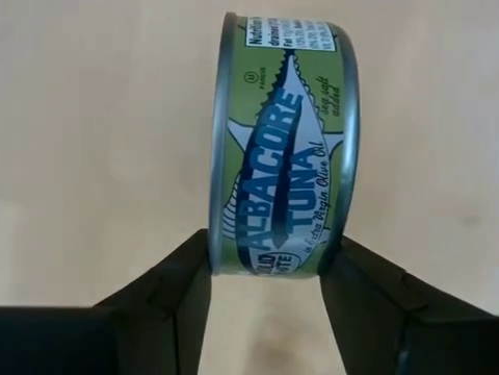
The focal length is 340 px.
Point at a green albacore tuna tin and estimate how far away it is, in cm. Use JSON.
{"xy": [287, 113], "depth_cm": 7.7}
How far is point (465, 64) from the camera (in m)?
0.16
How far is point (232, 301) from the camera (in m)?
0.18
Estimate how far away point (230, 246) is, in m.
0.09
